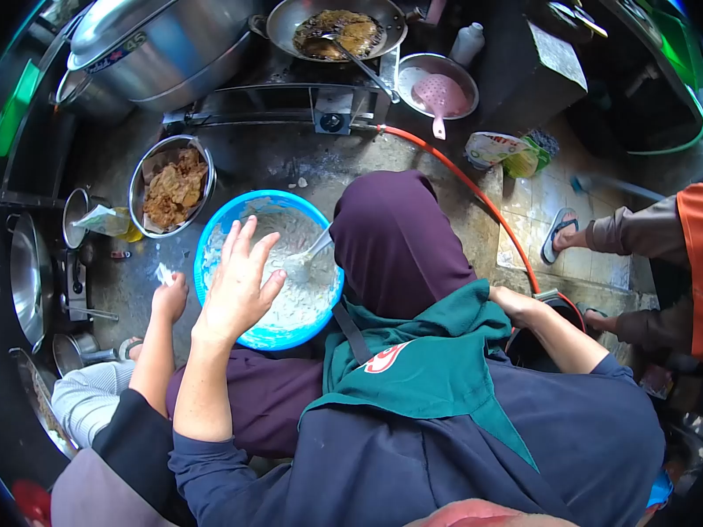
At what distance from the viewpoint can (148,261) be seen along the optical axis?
0.72 m

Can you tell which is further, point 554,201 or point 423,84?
point 554,201

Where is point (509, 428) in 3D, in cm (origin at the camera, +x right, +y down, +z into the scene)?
(11.2, 11.7, 14.0)

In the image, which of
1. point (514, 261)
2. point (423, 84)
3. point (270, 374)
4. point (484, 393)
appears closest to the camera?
point (484, 393)

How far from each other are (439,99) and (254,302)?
2.342ft

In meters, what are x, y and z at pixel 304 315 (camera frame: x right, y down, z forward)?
(-0.099, 0.109, 0.551)

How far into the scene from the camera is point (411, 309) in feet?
1.11

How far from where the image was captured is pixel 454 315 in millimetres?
319

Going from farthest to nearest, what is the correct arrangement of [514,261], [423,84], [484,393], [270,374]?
[514,261]
[423,84]
[270,374]
[484,393]

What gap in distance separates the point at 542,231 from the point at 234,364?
1.06 meters

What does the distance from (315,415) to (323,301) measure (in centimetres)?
34.8

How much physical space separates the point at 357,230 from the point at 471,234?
0.55 metres

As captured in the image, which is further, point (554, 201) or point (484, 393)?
point (554, 201)

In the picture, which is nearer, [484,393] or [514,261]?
[484,393]

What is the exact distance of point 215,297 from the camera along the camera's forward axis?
27.6cm

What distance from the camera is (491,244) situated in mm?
739

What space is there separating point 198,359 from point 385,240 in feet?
0.83

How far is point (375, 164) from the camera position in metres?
0.72

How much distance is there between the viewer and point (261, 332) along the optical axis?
508mm

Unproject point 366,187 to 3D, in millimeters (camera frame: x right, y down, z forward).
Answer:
(16, -86, 296)

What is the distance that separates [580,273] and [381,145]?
97.7 centimetres

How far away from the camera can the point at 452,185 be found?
0.73 m

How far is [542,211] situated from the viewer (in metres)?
0.84
